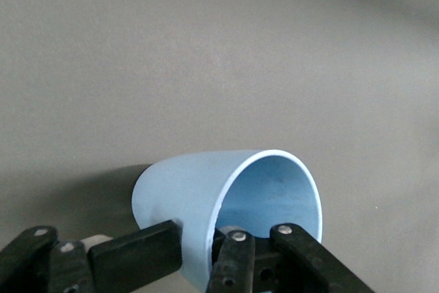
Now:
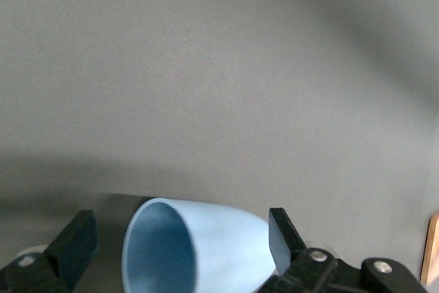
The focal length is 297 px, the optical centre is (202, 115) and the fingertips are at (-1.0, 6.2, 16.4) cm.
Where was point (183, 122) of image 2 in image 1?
[183, 115]
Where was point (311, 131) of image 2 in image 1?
[312, 87]
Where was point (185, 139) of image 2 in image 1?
[190, 130]
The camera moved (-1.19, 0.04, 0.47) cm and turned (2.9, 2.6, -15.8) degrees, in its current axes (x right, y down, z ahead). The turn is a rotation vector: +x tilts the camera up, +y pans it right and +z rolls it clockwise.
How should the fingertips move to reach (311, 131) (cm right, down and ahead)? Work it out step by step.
Match in image 1: (312, 87)
Lens distortion: small, but the point shifts too little to triangulate reliably
Estimated depth ≈ 34.3 cm
Right of the camera = (x - centre x) × depth / focal length = (311 - 202) × 34.3 / 297 = 12.6 cm
Down from the camera = (y - centre y) × depth / focal length = (131 - 115) × 34.3 / 297 = 1.8 cm
From the fingertips = (right, down, depth) - fingertips = (12.6, 1.8, 34.3) - (-1.0, 6.2, 16.4) = (13.6, -4.4, 17.9) cm
Between the fingers? no
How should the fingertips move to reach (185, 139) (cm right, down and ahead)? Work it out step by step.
Match in image 1: (190, 130)
Lens distortion: small
With the camera's turn undone = (190, 130) rotated by (-2.9, -2.6, 15.8) degrees = (171, 139)
Disparity in x = 171 - 185 = -14 px
Pixels from centre = 171 - 202 = -31 px
Depth = (focal length × move right - pixels from centre × move ahead) / disparity = (297 × (-1.19) - (-31) × 0.47) / (-14) = (-353.43 - (-14.57)) / (-14) = -338.86 / (-14) = 24.2 cm
Right of the camera = (x - centre x) × depth / focal length = (185 - 202) × 24.2 / 297 = -1.4 cm
Down from the camera = (y - centre y) × depth / focal length = (139 - 115) × 24.2 / 297 = 2.0 cm
From the fingertips = (right, down, depth) - fingertips = (-1.4, 2.0, 24.2) - (-1.0, 6.2, 16.4) = (-0.4, -4.2, 7.8) cm
Between the fingers? no
